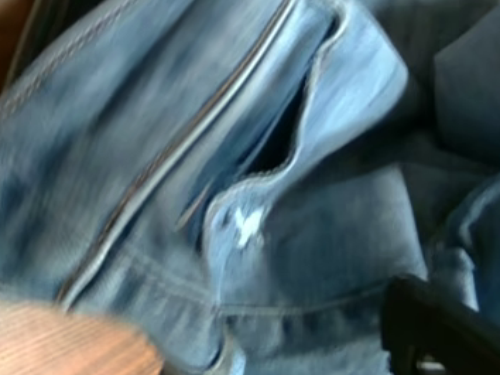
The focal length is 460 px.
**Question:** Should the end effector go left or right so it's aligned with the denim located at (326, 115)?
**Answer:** right

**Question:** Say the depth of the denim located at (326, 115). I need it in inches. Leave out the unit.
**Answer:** 6.4

